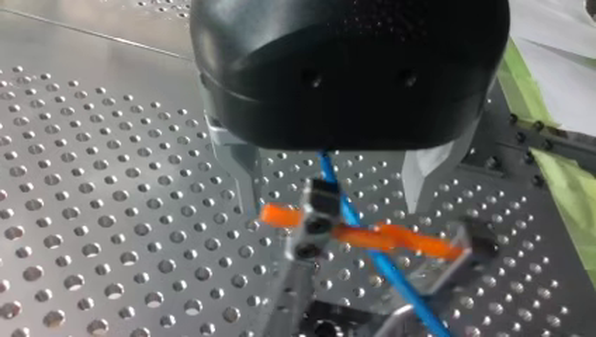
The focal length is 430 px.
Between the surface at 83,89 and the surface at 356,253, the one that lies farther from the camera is the surface at 83,89.
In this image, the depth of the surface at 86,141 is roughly 280 mm.
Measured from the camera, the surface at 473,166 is 357 mm away.
